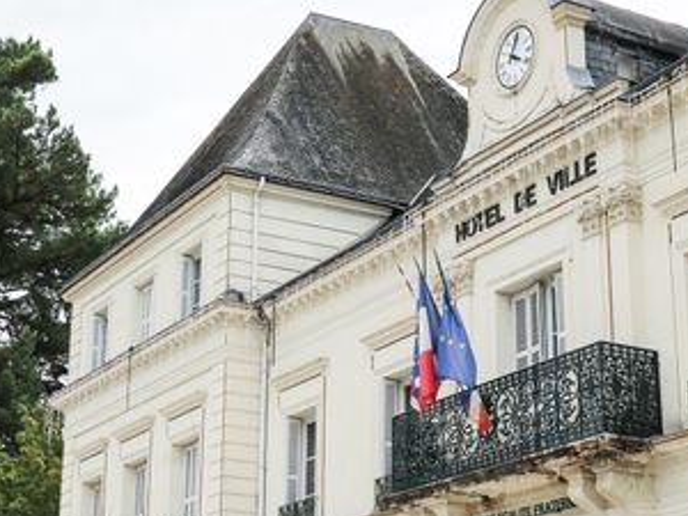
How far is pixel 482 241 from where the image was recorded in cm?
1803

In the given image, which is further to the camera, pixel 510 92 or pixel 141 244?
pixel 141 244

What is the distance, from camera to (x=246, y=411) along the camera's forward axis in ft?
75.1

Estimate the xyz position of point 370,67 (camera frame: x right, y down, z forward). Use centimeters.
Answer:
(49, -352, 2875)

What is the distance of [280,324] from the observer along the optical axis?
22850 millimetres

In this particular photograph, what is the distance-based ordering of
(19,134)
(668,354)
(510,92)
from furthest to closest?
(19,134) → (510,92) → (668,354)

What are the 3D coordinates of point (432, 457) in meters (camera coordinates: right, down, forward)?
(0.98, 2.22, 17.55)

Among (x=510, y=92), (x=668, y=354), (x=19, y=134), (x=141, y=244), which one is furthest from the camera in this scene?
(x=19, y=134)

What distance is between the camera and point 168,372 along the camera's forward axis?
24939mm

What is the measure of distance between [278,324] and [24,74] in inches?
1022

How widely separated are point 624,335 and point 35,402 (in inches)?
1181

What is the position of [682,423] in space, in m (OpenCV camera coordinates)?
(3.17, 1.54, 14.91)

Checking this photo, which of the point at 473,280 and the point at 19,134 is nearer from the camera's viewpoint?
the point at 473,280

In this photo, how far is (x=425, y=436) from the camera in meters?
17.7

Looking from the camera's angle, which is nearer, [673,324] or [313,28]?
[673,324]

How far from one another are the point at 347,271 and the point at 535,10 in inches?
192

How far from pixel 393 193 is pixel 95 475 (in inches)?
291

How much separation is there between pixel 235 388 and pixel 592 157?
8.30 metres

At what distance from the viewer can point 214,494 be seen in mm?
22517

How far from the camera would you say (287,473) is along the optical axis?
22.2m

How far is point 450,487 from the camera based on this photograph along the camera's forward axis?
1694 centimetres

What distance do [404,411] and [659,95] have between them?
17.6 ft

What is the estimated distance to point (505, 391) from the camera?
16434 millimetres
